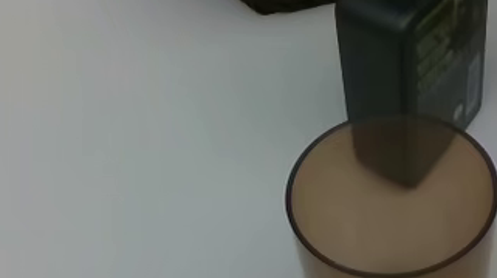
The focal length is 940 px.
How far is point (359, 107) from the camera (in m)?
0.416
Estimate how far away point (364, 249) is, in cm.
37.5
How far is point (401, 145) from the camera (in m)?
0.352
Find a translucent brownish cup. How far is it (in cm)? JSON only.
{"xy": [394, 195], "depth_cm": 36.7}
